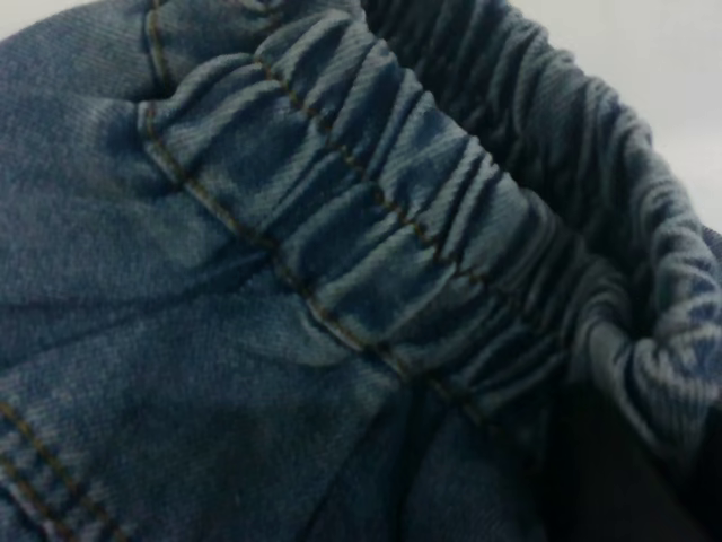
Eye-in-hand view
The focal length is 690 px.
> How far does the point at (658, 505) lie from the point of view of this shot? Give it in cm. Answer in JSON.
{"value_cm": 8.8}
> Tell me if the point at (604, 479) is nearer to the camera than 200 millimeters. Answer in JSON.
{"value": true}
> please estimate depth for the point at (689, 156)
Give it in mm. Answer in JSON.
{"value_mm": 238}
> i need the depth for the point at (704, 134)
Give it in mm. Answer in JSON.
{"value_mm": 244}
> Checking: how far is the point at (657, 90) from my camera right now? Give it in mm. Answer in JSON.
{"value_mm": 242}
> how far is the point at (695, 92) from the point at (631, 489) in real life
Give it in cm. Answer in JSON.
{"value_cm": 20.1}
